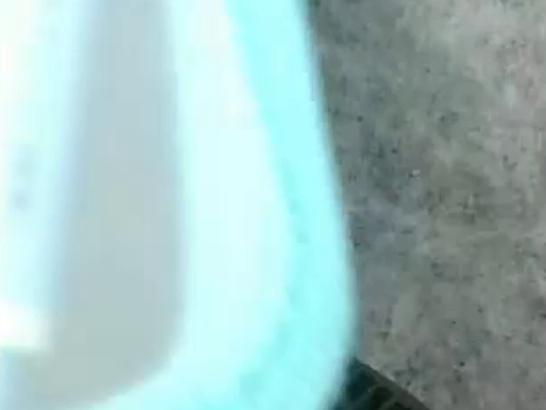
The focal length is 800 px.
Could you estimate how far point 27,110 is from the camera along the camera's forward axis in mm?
131

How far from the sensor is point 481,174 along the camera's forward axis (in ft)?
0.46

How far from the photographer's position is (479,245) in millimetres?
140

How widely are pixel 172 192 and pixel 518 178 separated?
6.1cm

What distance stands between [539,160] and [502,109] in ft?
0.04

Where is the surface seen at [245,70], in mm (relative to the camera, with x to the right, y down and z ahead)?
(-4, -22, 134)

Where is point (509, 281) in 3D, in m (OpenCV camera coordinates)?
(0.042, 0.014, 0.139)

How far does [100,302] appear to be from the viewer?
0.13m

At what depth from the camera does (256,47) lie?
0.13 metres

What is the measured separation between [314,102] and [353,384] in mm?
52

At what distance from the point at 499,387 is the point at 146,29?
0.09 meters

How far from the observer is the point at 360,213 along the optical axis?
140 millimetres

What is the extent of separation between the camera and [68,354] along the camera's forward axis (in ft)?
0.41

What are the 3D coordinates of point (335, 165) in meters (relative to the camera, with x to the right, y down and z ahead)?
(0.011, -0.007, 0.140)

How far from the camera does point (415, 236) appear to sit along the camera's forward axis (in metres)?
0.14

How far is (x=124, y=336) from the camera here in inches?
4.97

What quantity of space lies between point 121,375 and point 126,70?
0.05m
